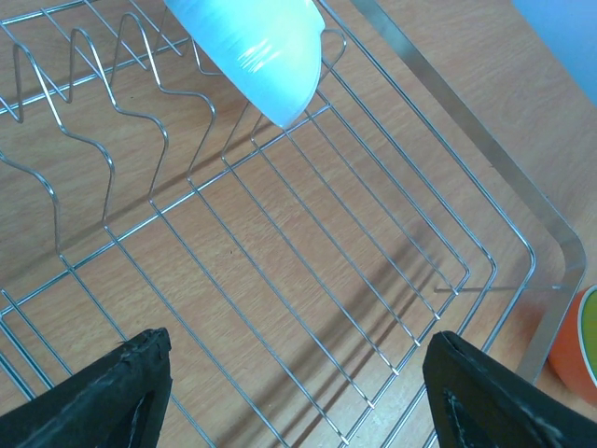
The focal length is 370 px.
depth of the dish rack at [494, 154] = 25.6 cm
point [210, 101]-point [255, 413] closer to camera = point [255, 413]
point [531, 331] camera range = 35.6 cm
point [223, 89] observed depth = 32.1 cm
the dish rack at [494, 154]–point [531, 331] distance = 20.7 cm
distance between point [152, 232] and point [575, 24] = 67.1 cm
